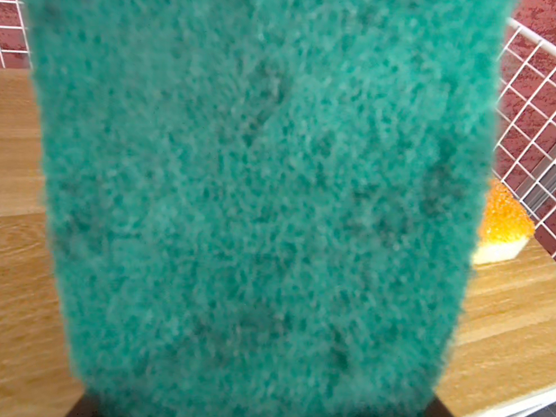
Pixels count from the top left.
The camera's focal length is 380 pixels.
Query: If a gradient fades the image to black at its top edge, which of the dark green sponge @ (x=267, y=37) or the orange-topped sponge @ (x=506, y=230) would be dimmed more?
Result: the dark green sponge
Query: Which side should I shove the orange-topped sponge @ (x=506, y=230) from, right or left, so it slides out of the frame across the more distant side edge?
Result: right
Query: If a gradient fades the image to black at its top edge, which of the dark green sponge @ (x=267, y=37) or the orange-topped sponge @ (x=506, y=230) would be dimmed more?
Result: the dark green sponge
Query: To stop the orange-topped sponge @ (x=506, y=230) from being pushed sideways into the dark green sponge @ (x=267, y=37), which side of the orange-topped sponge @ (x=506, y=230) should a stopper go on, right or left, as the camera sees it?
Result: left
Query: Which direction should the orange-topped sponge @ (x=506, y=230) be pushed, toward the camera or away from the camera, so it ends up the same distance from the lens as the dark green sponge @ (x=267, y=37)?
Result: toward the camera
